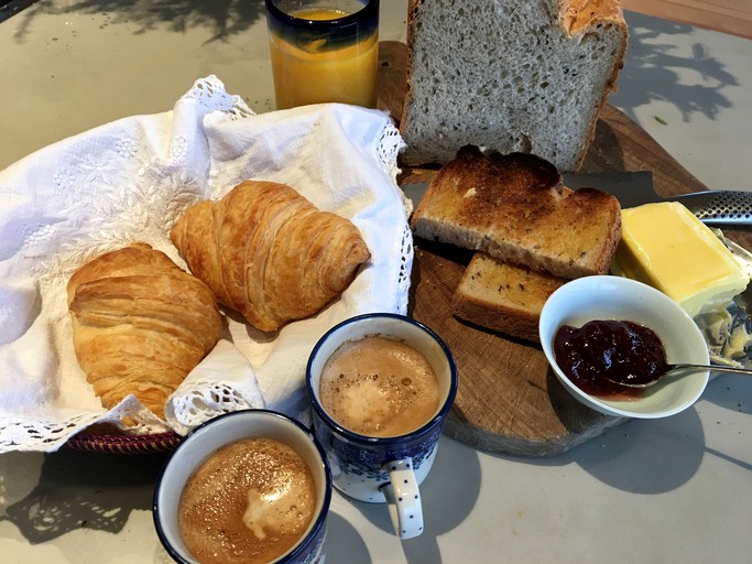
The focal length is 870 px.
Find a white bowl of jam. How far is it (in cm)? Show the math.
Pixel: (622, 348)
Endpoints: (545, 306), (704, 388)
Span in pixels = sqrt((704 - 545)^2 + (388 - 306)^2) = 179 px
True span: about 10.2 cm
Depth = focal length * true span / span in pixels = 870 * 10.2 / 179 = 49.6 cm
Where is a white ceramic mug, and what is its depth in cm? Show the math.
Pixel: (383, 454)
Endpoints: (379, 313), (401, 538)
Span in pixels = sqrt((401 - 379)^2 + (538 - 313)^2) = 226 px
True span: about 11.2 cm
Depth = focal length * true span / span in pixels = 870 * 11.2 / 226 = 43.1 cm
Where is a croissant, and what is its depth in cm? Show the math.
Pixel: (269, 251)
Endpoints: (170, 231), (357, 269)
Span in pixels = sqrt((357 - 170)^2 + (269 - 231)^2) = 191 px
True span: about 11.0 cm
Depth = focal length * true span / span in pixels = 870 * 11.0 / 191 = 50.1 cm
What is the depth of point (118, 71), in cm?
74.0
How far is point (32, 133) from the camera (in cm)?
66.9
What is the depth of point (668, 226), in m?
0.540
